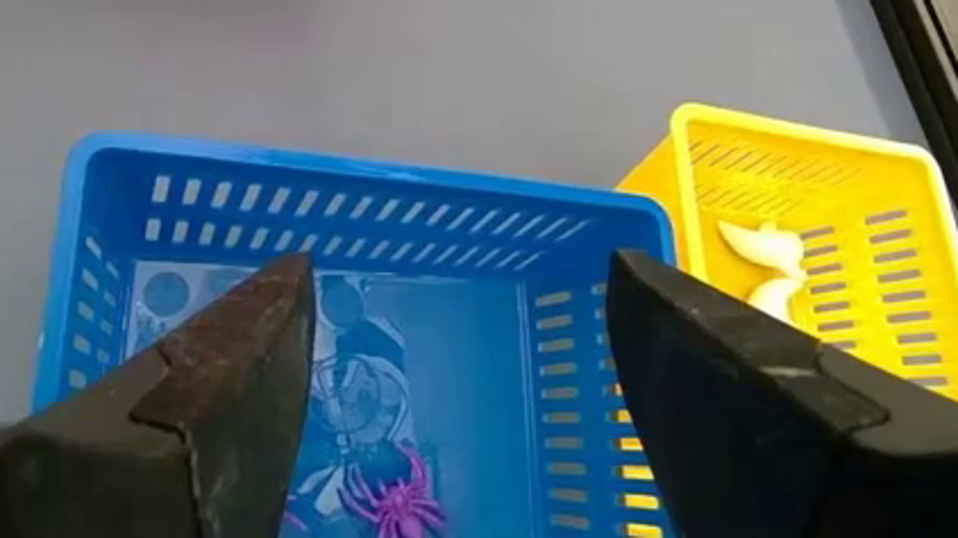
Give me the range from the camera to the yellow basket near (748, 171). Say it as you would aloud.
Answer: twenty-five centimetres
Give me the range from the camera to the blue basket near (466, 391). Say it as you would aloud.
Answer: twenty-two centimetres
Give me the range from the camera to the purple spider near (400, 511). Say it as you would aloud.
Answer: twenty centimetres
What planar move lines the claw up with the blue basket near (466, 391), no forward motion? Say it as you would aloud.
Answer: right: one centimetre and down: eight centimetres
Move the jaws to point at the purple spider near (400, 511): how far each way? Say it as you would aloud.
Answer: left: one centimetre and down: ten centimetres
The gripper must shift which way to line up with the yellow basket near (748, 171), left or right?
Answer: right
